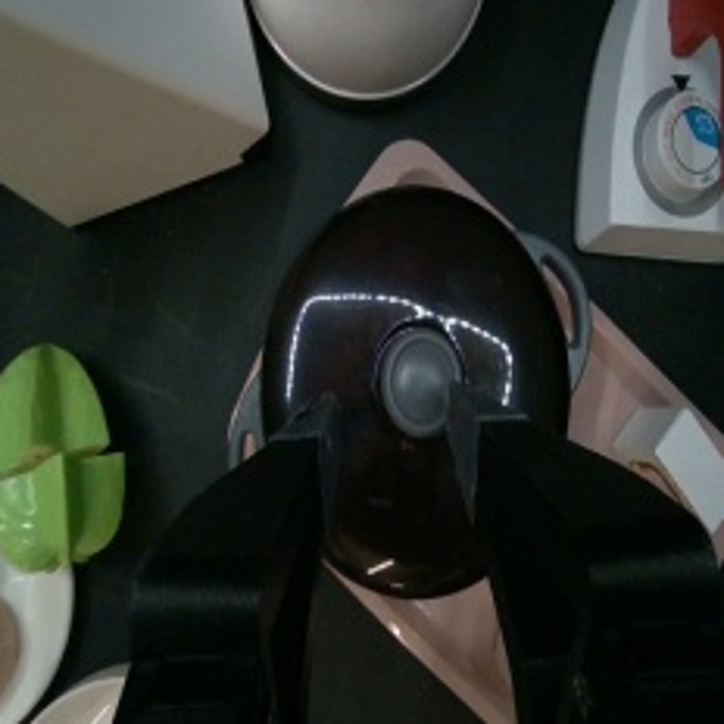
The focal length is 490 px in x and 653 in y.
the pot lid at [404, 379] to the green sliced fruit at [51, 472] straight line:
14.4 cm
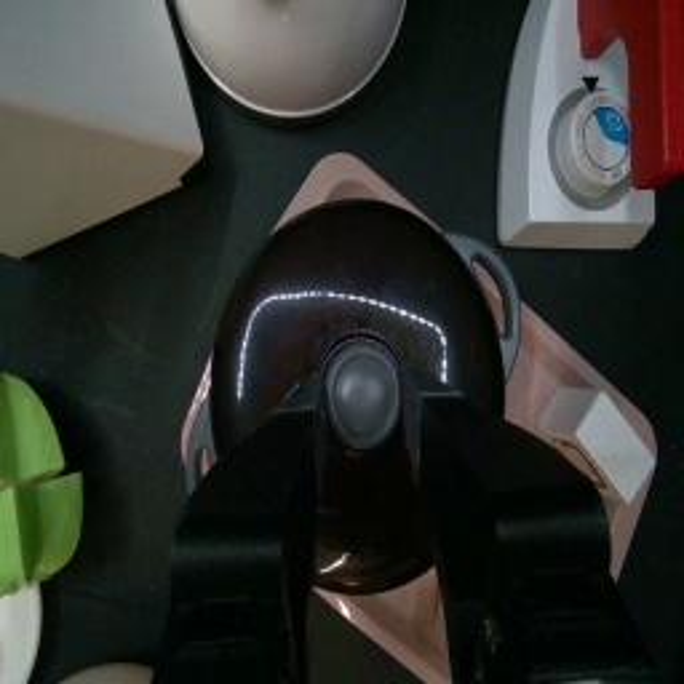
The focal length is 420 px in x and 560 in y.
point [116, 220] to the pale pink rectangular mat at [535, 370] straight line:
23.4 cm
